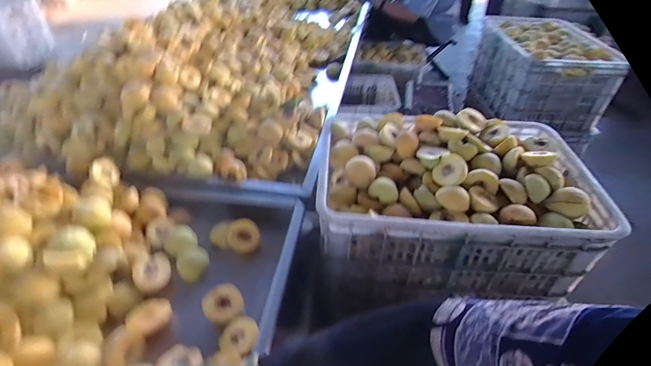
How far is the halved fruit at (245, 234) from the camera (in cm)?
74.5
